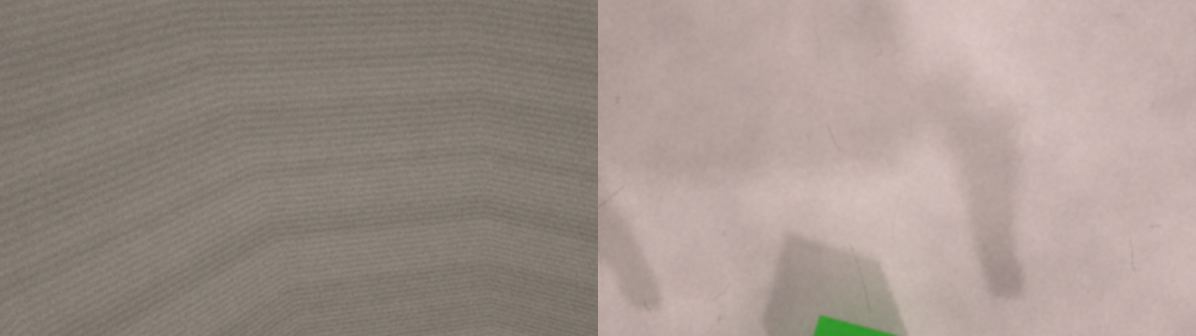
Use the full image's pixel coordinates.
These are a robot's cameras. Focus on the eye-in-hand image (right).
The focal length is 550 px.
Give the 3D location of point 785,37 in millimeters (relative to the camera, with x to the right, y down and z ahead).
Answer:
(-33, -38, 160)

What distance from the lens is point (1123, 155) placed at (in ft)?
0.546

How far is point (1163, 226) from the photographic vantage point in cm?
16.9

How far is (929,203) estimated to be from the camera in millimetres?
166

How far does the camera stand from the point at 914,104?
6.43 inches

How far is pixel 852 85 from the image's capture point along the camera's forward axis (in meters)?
0.162

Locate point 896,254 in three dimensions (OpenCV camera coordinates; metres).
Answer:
(0.000, 0.026, 0.168)

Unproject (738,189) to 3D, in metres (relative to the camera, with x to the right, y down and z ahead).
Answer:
(-0.048, 0.006, 0.165)

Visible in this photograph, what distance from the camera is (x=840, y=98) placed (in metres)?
0.163

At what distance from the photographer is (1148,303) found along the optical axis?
0.171 meters

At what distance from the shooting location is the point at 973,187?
166 millimetres

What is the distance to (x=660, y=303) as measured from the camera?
168 millimetres
